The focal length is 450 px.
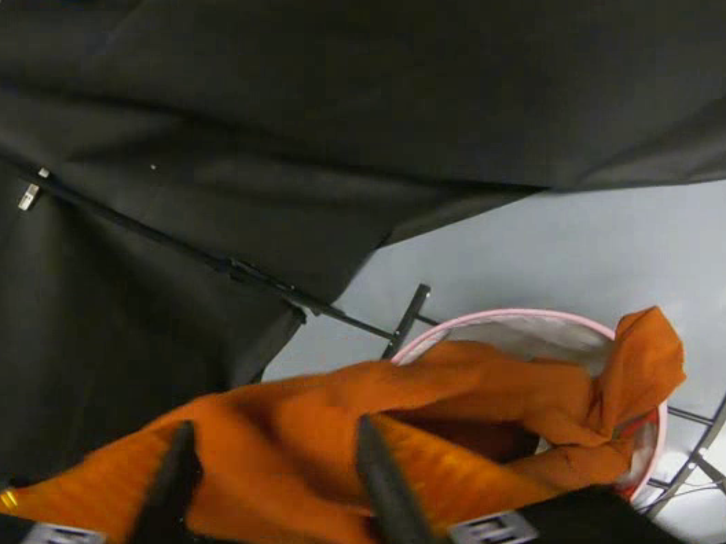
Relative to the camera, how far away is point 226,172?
35.12 inches

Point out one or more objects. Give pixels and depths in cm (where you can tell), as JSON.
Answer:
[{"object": "black rail", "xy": [150, 227], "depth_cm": 91.4}, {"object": "garment", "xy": [343, 433]}]

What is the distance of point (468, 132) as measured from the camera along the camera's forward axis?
72.4 cm

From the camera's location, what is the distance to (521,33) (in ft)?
1.625

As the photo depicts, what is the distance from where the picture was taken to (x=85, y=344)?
917 millimetres

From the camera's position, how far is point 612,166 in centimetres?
85.4

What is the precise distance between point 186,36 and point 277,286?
0.849 metres

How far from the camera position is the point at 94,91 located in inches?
23.25

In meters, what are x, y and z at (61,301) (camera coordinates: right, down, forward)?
(-0.690, 0.096, 0.849)

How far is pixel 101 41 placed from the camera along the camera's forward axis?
1.591 ft

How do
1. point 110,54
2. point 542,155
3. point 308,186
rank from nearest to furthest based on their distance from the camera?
point 110,54, point 542,155, point 308,186

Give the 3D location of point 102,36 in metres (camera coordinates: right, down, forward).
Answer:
(-0.368, -0.396, 0.476)

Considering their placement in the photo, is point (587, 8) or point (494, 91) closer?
point (587, 8)

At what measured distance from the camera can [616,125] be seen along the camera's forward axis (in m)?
0.678

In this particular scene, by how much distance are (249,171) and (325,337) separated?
2.028 feet

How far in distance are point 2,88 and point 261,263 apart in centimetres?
81.1

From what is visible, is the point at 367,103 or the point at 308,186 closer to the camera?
the point at 367,103

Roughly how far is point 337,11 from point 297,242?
75.5 cm
